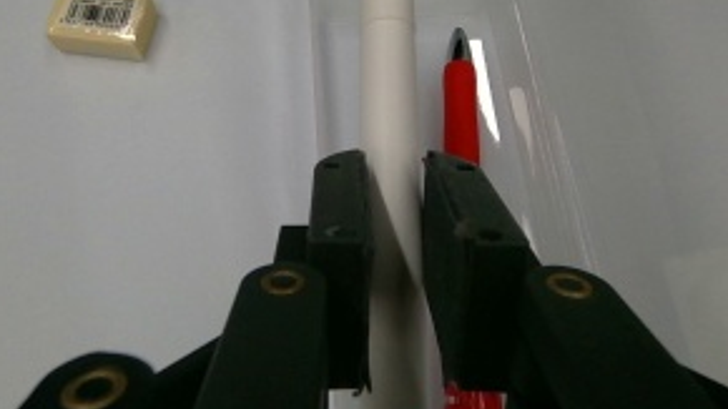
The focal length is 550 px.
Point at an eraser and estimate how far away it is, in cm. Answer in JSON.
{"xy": [104, 18], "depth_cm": 18.8}
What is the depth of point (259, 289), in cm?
6.7
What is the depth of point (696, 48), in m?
0.130
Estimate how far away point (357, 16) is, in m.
0.203
